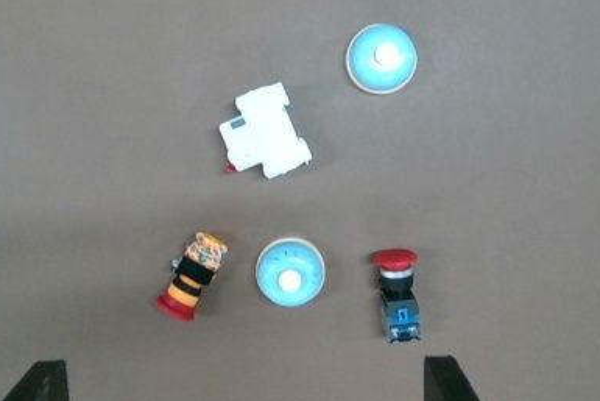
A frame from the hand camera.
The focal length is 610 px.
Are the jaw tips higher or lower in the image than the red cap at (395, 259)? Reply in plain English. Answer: In the image, the jaw tips appear lower than the red cap at (395, 259).
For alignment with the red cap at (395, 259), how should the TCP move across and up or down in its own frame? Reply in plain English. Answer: In the end effector's frame, pointing the fingers straight at the red cap at (395, 259) calls for a shift of 11.2 centimeters right and 8.2 centimeters down.
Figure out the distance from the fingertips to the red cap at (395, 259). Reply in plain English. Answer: The red cap at (395, 259) sits 39.2 centimeters from the gripper's fingertips.
